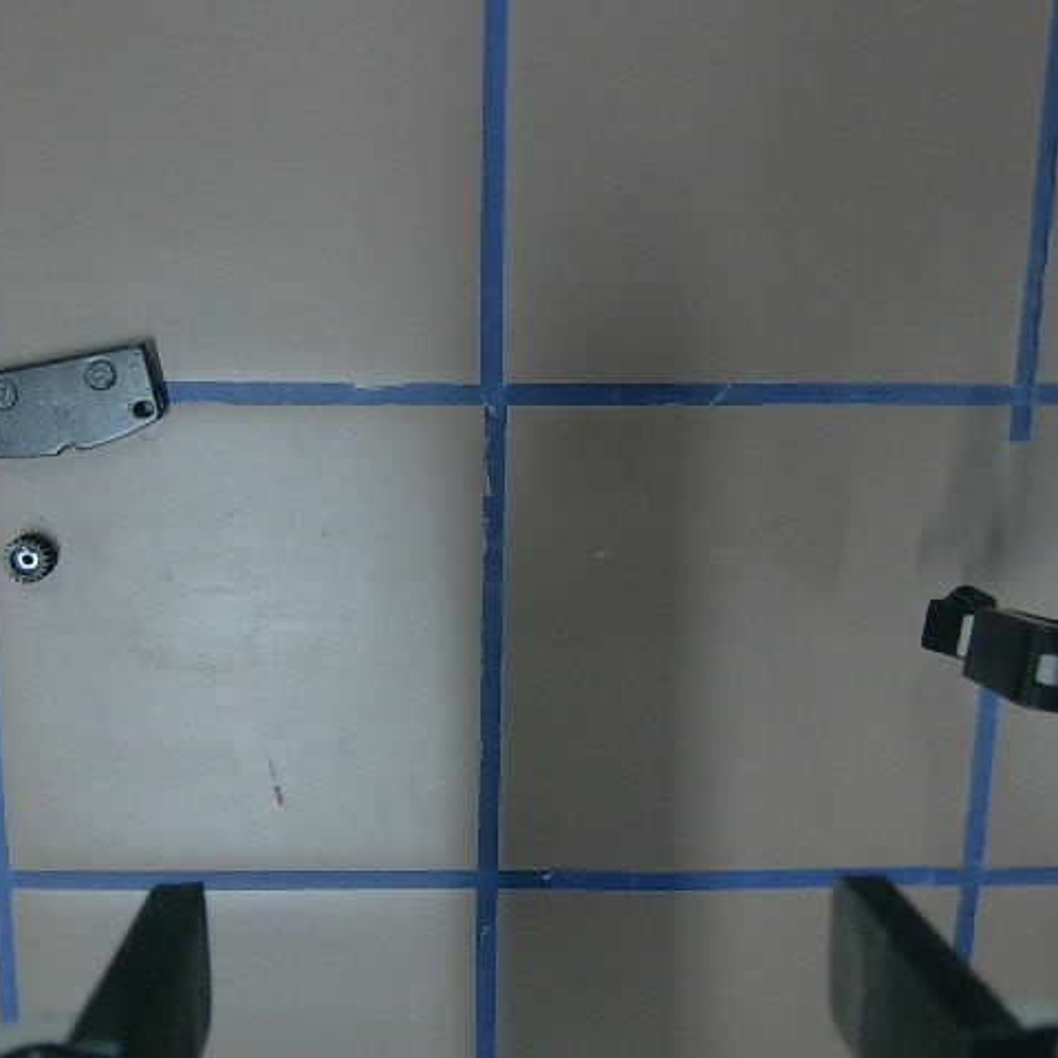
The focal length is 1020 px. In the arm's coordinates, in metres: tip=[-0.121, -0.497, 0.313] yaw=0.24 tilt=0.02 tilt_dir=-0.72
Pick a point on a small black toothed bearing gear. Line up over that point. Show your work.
Small black toothed bearing gear: at (34, 552)
Going straight down, the gripper lands at: (455, 564)
Error right in the picture ≈ -0.193 m
Error up in the picture ≈ 0.011 m
Picture right, in the arm's axes = (cos(yaw), sin(yaw)) = (cos(0.24), sin(0.24)) = (0.971, 0.238)
Picture up, in the arm's axes = (-sin(yaw), cos(yaw)) = (-0.238, 0.971)
Move = error right × picture right + error up × picture up = -0.193 × (0.971, 0.238) + 0.011 × (-0.238, 0.971) = (-0.190, -0.035) m
Target = tip + move = (-0.121, -0.497) + (-0.190, -0.035) = (-0.311, -0.532) m
Length of the move = √((-0.190)² + (-0.035)²) = 0.193 m
Lined up before moving (within 0.02 m)? 0.193 ≥ 0.02, so no
